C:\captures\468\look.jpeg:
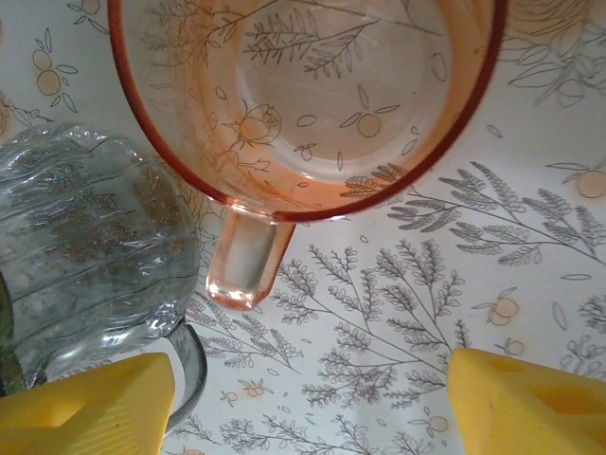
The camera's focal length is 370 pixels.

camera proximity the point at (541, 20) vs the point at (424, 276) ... the point at (541, 20)
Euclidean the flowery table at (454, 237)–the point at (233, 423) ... 0.157 meters
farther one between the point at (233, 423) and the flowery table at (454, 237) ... the point at (233, 423)
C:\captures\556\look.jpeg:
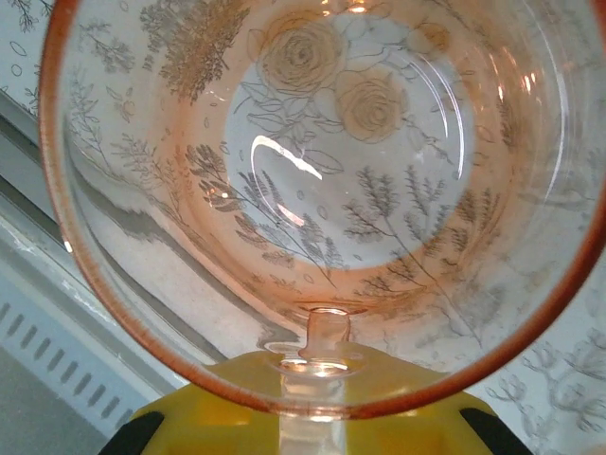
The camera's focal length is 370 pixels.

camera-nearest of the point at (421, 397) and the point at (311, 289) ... the point at (421, 397)
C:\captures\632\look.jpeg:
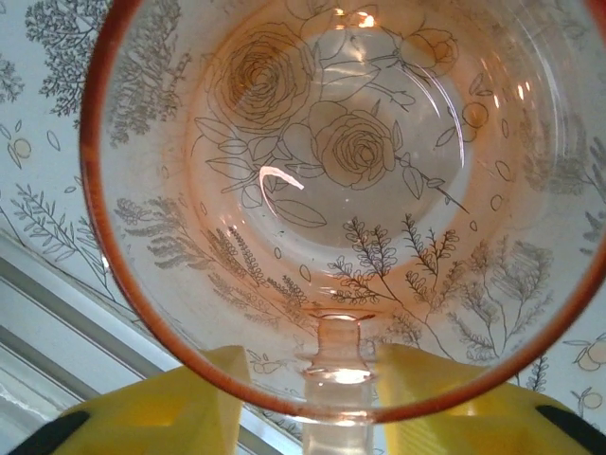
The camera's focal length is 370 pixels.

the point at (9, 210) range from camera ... 0.153 meters
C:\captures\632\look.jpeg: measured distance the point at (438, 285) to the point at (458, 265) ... 0.010 meters
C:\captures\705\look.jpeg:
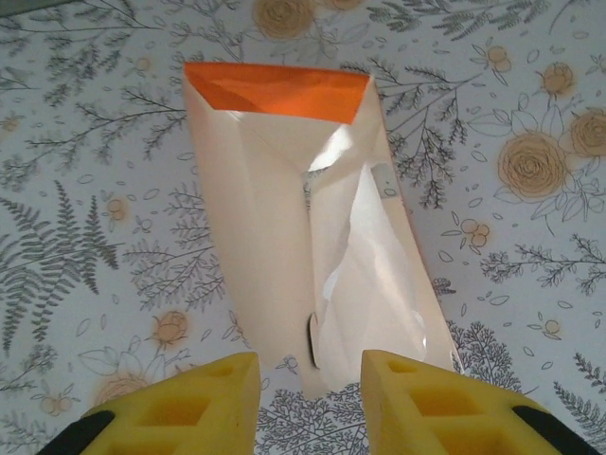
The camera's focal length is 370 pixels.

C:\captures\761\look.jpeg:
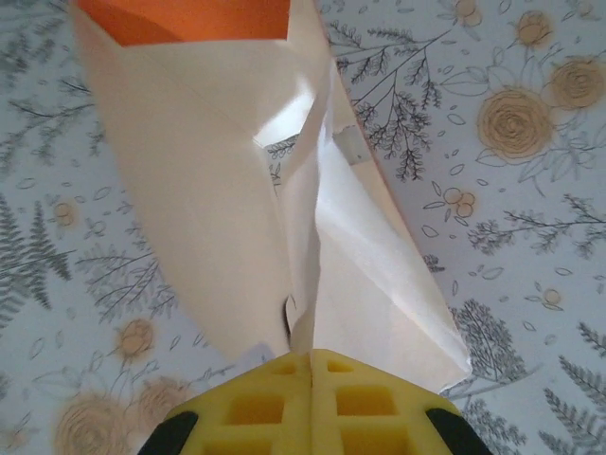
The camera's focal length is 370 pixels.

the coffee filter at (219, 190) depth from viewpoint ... 0.197 meters
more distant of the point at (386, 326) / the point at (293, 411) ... the point at (386, 326)
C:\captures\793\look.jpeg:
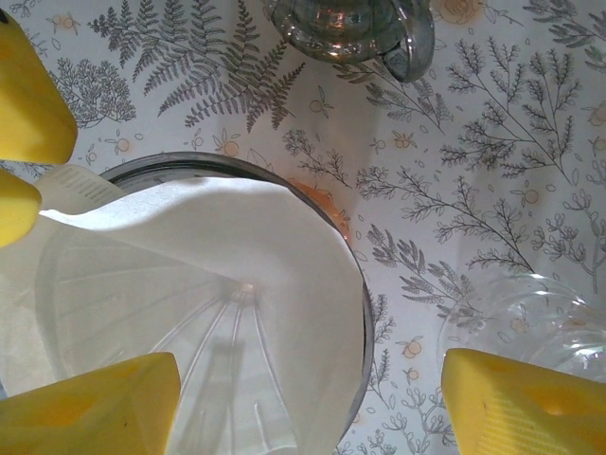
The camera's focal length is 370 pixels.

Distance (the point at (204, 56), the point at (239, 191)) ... 0.209 meters
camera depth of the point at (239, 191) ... 0.093 meters
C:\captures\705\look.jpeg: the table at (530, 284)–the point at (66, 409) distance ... 0.284 meters
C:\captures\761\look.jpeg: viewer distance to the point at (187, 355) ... 0.196 meters
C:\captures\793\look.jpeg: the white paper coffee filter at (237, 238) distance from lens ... 0.121 meters
